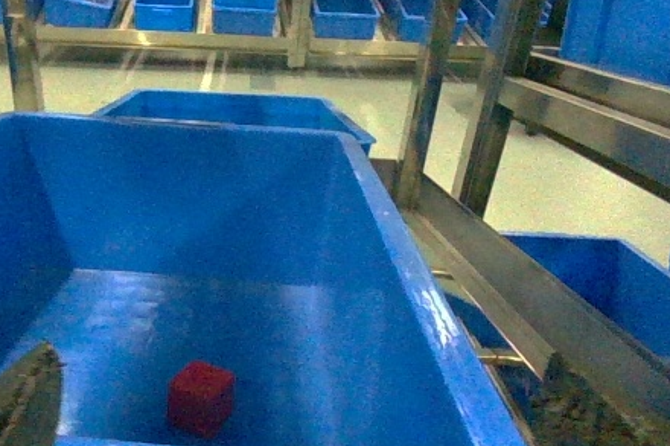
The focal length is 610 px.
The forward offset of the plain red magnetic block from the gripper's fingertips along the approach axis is 22.8 cm.
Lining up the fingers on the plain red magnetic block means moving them 4.3 cm to the left and 23.4 cm down.
